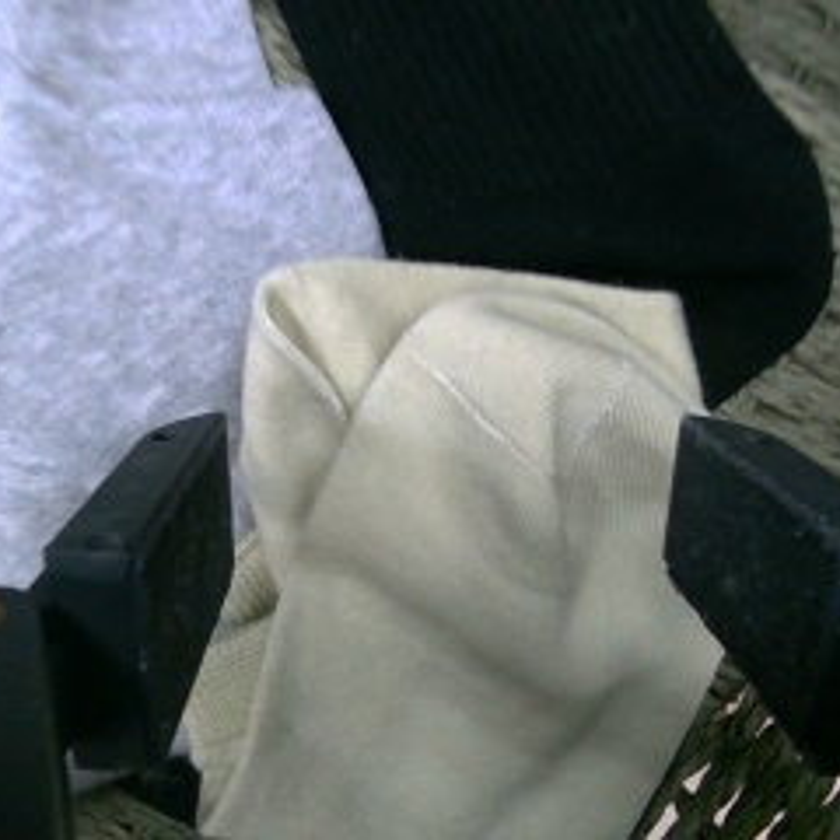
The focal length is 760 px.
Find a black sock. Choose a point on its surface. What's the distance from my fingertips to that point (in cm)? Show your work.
Where the fingertips would meet: pixel (443, 478), depth ≈ 11.2 cm
Black sock: pixel (572, 141), depth ≈ 14.1 cm
Forward = object depth - fingertip depth = 14.1 - 11.2 = 2.9 cm
Right of the fingertips ≈ 2.6 cm
Down from the fingertips ≈ -6.1 cm
Total distance = √(forward² + right² + down²) = √(2.9² + 2.6² + (-6.1)²) = 7.2 cm
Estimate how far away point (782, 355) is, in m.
0.148
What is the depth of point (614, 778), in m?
0.128
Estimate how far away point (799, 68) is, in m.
0.147
